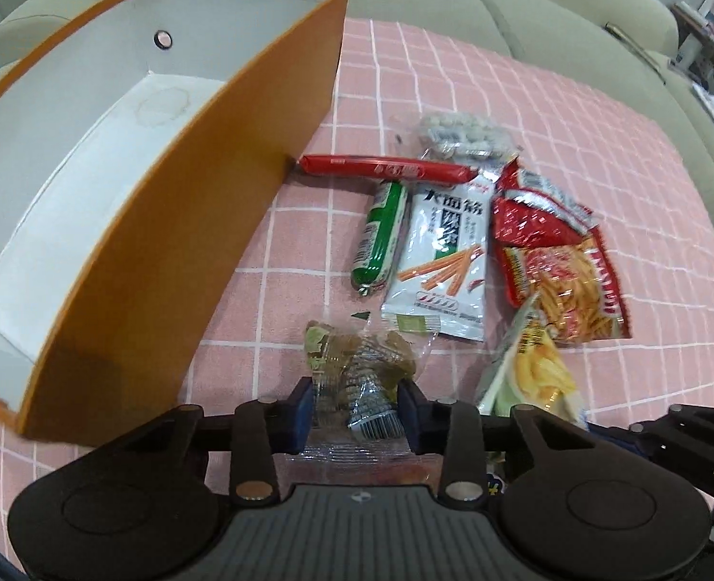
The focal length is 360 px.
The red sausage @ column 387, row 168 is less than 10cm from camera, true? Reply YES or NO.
NO

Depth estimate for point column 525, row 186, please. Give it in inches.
About 9in.

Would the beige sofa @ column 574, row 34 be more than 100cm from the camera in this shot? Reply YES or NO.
NO

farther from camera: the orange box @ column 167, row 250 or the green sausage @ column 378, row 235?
The green sausage, I'd say.

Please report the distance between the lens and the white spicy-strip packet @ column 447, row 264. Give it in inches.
9in or so.

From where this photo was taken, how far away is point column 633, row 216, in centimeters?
It's 30cm away.

